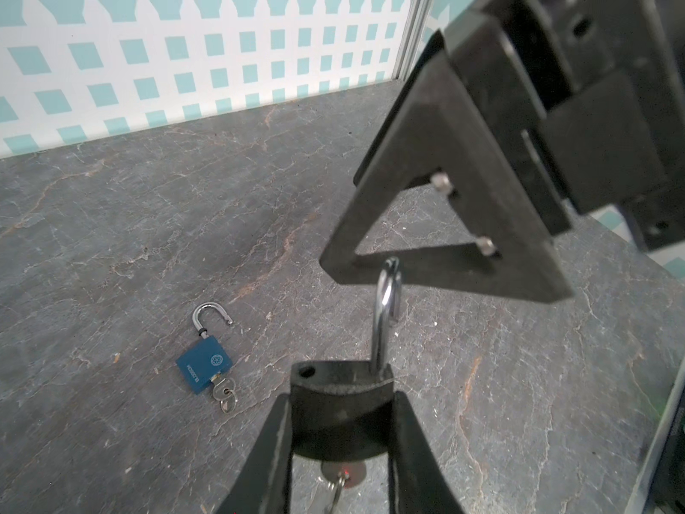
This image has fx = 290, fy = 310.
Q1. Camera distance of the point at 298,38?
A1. 55.2 centimetres

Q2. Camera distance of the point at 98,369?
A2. 26.0 centimetres

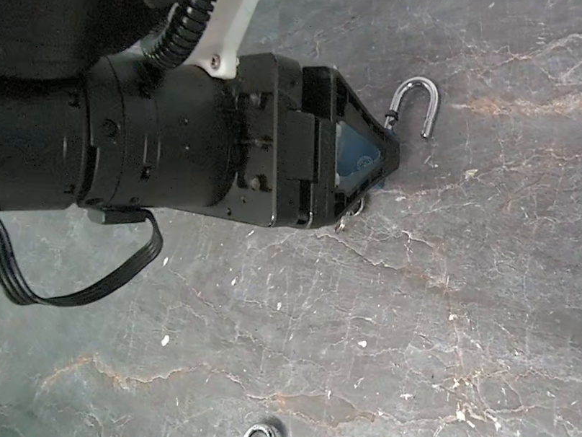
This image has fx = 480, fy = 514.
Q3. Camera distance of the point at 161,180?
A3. 21.0 centimetres

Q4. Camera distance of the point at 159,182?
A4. 21.0 centimetres

